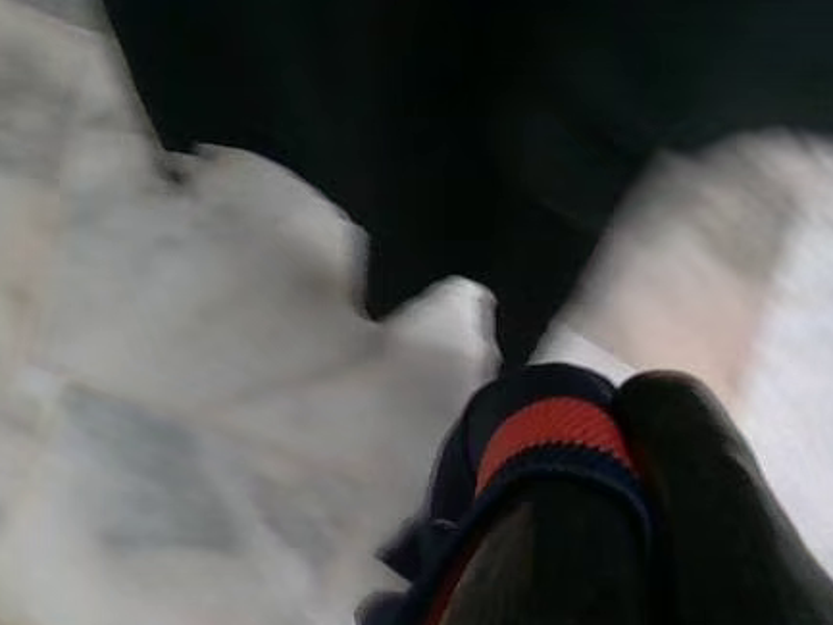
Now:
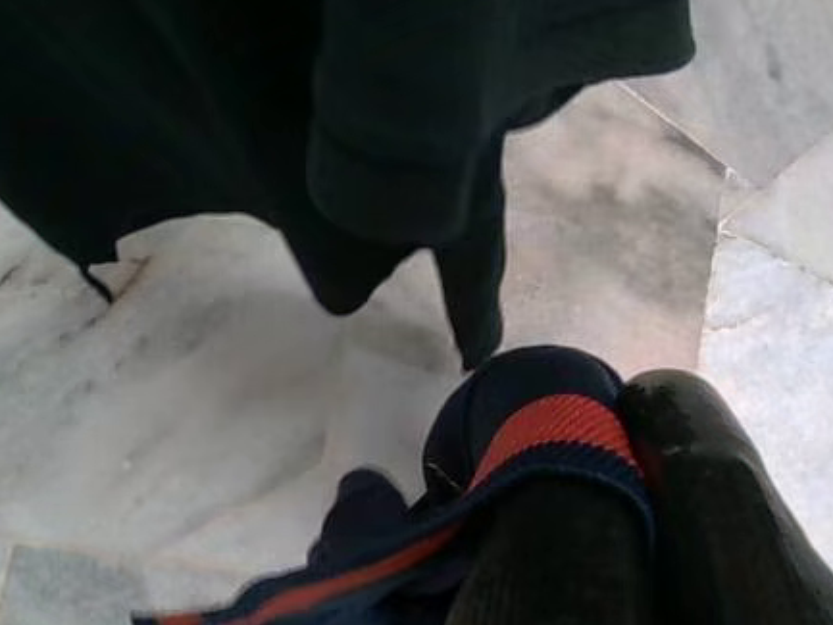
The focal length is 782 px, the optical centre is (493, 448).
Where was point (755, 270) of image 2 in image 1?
[828, 254]
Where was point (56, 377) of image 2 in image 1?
[136, 226]
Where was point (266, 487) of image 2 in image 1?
[325, 370]
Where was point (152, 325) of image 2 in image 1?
[240, 193]
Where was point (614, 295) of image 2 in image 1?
[691, 251]
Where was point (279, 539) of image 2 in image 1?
[330, 422]
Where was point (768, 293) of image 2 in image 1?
out of view
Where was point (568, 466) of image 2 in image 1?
on the gripper
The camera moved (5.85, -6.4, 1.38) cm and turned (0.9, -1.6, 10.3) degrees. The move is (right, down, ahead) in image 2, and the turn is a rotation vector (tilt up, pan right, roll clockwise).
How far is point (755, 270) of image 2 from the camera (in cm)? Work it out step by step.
Same point in image 1: (828, 254)
Lens distortion: small
Corrected for the turn = (828, 254) rotated by (-0.9, 1.6, -10.3) degrees = (813, 206)
Disparity in y = 206 - 270 = -64 px
Pixels from centre = 206 - 448 = -242 px
Depth = (focal length * move down - pixels from centre * move ahead) / disparity = (782 * (-6.4) - (-242) * 1.38) / (-64) = (-5004.8 - (-333.96)) / (-64) = -4670.84 / (-64) = 73.0 cm
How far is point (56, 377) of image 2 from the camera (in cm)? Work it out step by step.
Same point in image 1: (136, 226)
Lens distortion: small
Corrected for the turn = (136, 226) rotated by (-0.9, 1.6, -10.3) degrees = (131, 306)
Disparity in x = 131 - 56 = 75 px
Pixels from centre = 131 - 493 = -362 px
Depth = (focal length * move right - pixels from centre * move ahead) / disparity = (782 * 5.85 - (-362) * 1.38) / 75 = (4574.7 - (-499.56)) / 75 = 5074.26 / 75 = 67.7 cm
